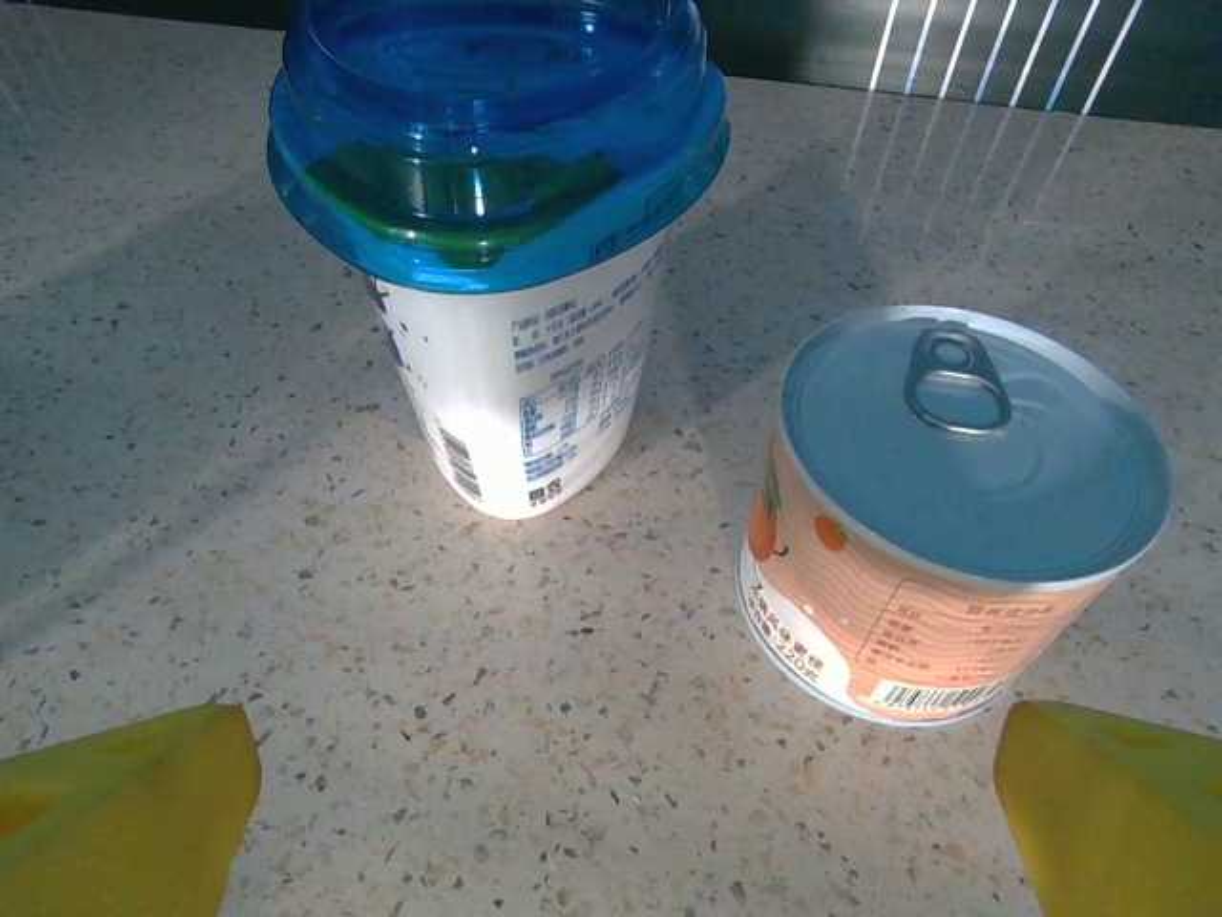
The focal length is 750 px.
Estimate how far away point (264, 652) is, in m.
0.178
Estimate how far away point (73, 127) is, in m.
0.348
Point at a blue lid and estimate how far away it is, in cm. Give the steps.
Location: (961, 438)
Endpoints: (795, 355), (1155, 536)
Size in the image = sqrt((1155 - 795)^2 + (536 - 355)^2) = 403 px
Real size: about 7.4 cm
Depth = focal length * real size / size in the image = 750 * 7.4 / 403 = 13.8 cm
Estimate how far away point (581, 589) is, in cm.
19.2
